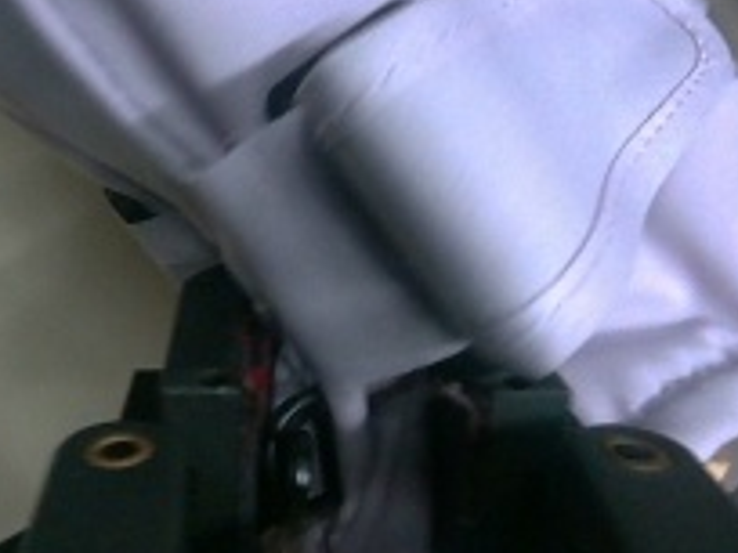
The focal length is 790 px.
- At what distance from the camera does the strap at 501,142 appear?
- Approximately 7.7cm.
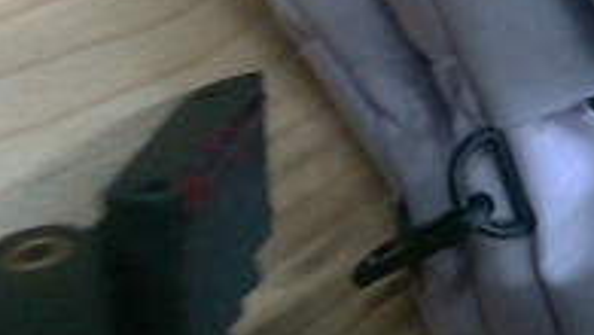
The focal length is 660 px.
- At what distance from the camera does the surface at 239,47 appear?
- Approximately 11.5cm.
